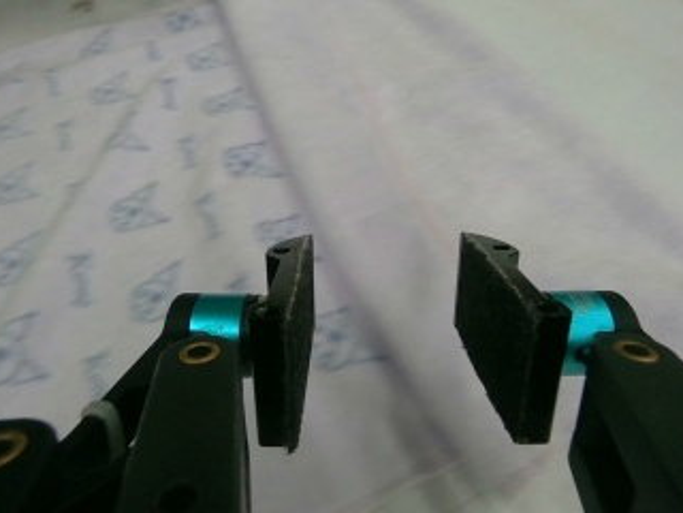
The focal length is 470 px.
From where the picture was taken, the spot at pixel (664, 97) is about 235 mm away.
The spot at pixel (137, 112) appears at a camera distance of 257 mm.
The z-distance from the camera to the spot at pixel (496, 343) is 87 mm.
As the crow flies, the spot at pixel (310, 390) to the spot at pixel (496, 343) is 89 mm.
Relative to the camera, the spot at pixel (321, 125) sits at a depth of 239 mm.
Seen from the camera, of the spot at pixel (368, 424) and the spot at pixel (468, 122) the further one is the spot at pixel (468, 122).
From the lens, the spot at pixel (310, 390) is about 161 mm away.
